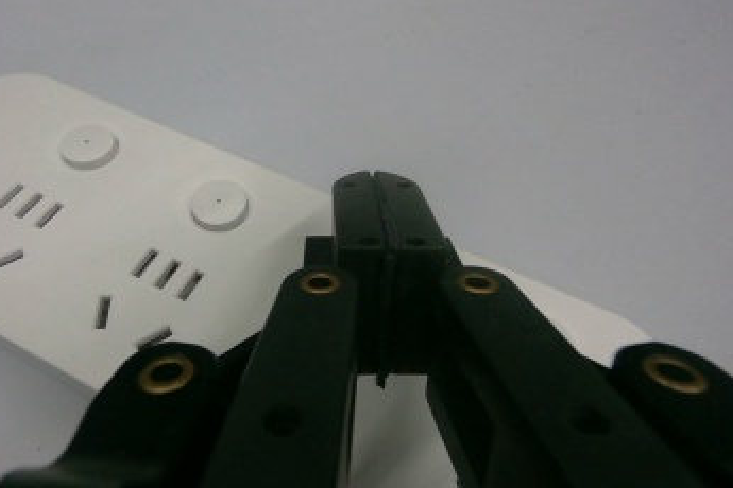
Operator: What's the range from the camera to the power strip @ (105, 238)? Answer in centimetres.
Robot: 11.4 centimetres.
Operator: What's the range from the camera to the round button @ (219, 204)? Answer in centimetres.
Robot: 12.0 centimetres.
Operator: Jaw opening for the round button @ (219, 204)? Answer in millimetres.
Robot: 14 millimetres.
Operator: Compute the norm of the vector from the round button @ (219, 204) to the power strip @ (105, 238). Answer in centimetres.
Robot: 2.9 centimetres.
